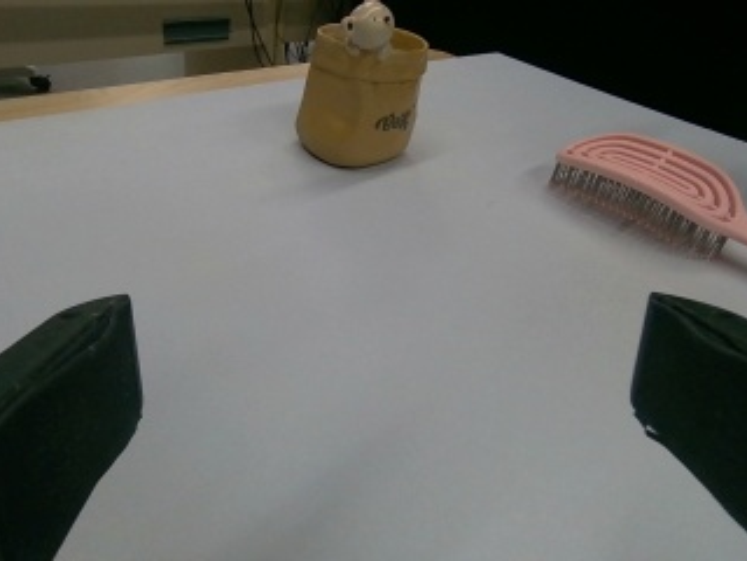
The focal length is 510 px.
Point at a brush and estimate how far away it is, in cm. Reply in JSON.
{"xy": [629, 174], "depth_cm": 32.1}
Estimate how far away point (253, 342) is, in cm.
21.3
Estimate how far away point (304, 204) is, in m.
0.30
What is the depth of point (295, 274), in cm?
25.2
